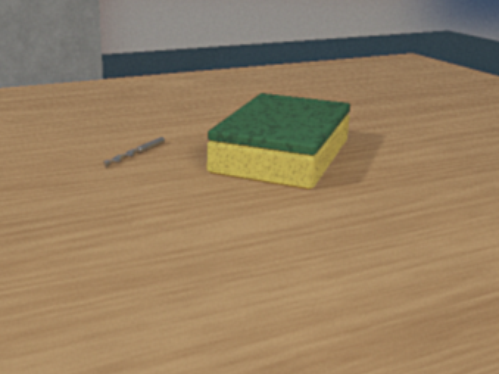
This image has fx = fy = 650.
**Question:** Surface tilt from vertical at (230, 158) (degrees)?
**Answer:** 0

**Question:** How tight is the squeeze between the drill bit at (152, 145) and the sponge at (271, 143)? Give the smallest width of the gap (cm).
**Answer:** 4.2

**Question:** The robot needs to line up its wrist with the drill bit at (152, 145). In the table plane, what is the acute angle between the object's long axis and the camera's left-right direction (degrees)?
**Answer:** 60

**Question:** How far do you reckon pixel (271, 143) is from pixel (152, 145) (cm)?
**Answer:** 8.6

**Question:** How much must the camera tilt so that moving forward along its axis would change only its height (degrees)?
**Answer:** 68

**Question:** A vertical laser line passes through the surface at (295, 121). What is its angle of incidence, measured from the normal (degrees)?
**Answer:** 0

